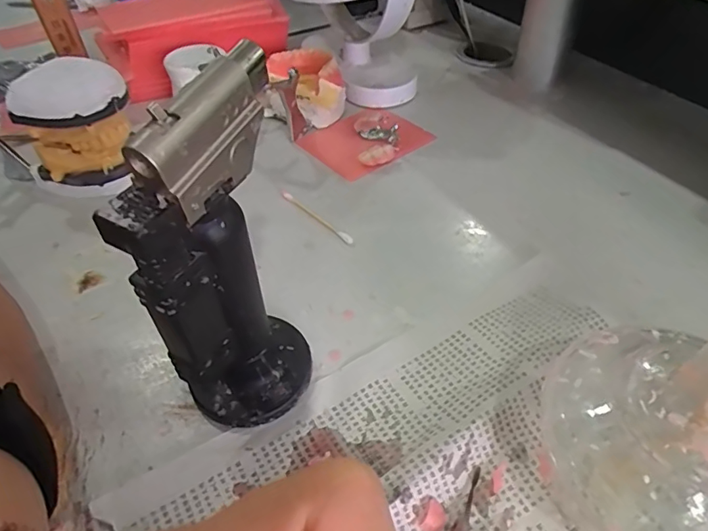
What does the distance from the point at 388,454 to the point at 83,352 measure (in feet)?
0.557

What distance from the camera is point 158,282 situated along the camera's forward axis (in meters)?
0.163

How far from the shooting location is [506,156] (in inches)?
15.94

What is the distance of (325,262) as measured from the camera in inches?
12.37

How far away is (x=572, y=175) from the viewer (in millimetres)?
383

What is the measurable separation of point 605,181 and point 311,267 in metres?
0.234

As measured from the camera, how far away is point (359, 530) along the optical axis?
7.6cm

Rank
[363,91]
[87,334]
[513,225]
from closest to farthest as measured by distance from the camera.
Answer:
[87,334] < [513,225] < [363,91]

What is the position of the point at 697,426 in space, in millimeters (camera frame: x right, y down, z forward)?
(108, 51, 157)

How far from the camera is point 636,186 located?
1.208ft

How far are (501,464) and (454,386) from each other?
0.137ft

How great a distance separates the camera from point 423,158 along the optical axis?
39.7cm

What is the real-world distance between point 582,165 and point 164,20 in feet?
1.193

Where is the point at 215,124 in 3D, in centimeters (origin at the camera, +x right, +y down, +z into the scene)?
(-4.3, -4.4, 15.6)

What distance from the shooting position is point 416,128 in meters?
0.420

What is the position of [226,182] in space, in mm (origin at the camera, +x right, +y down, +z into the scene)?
(-42, -27, 165)

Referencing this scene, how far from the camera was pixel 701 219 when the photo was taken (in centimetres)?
34.1

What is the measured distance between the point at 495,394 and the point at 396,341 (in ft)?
0.193

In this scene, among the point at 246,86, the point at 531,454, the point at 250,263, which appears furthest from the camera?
the point at 531,454

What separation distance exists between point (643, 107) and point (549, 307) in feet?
0.925

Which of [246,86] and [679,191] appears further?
[679,191]

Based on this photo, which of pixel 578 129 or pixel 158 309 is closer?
pixel 158 309

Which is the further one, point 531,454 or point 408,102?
point 408,102
